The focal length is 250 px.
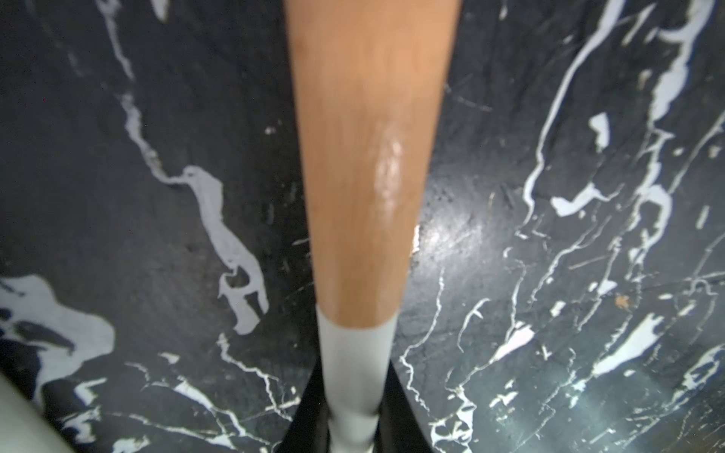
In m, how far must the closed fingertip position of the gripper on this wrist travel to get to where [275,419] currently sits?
0.04

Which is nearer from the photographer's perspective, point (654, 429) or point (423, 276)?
point (423, 276)

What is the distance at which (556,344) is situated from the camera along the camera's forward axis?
0.12m

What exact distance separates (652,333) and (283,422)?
0.593 ft

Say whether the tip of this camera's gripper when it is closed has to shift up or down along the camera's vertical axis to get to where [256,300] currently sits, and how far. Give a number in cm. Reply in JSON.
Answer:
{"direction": "up", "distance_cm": 2.8}

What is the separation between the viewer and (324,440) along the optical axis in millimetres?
68

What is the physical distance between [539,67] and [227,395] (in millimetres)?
136

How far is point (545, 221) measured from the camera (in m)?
0.08

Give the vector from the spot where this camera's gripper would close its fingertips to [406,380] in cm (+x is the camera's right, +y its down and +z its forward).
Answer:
(2.2, 1.3, 1.3)

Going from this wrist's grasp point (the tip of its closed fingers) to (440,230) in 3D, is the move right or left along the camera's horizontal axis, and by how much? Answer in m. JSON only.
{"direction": "right", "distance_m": 0.026}

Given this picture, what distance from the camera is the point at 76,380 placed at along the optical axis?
8.0 cm

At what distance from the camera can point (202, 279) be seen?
0.07 metres

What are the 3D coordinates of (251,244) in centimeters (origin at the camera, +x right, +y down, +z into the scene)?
(-2.8, 0.6, 6.8)

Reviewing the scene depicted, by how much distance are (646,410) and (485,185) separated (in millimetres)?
222

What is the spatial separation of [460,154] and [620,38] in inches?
1.75

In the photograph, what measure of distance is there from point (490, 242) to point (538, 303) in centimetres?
4.1

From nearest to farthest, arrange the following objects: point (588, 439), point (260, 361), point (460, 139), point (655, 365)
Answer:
point (460, 139) → point (260, 361) → point (655, 365) → point (588, 439)

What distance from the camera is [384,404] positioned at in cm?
7.1

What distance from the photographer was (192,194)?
0.198 feet

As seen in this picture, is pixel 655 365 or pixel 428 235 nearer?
pixel 428 235

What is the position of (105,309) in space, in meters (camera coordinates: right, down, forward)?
(-0.069, 0.023, 0.070)

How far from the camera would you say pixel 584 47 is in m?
0.06

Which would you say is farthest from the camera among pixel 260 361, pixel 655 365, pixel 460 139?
pixel 655 365

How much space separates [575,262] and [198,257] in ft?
0.41

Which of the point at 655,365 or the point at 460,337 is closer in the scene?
the point at 460,337

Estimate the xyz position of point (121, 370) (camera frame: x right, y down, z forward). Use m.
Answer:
(-0.074, 0.045, 0.081)

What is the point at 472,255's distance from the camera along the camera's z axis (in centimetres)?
8.4
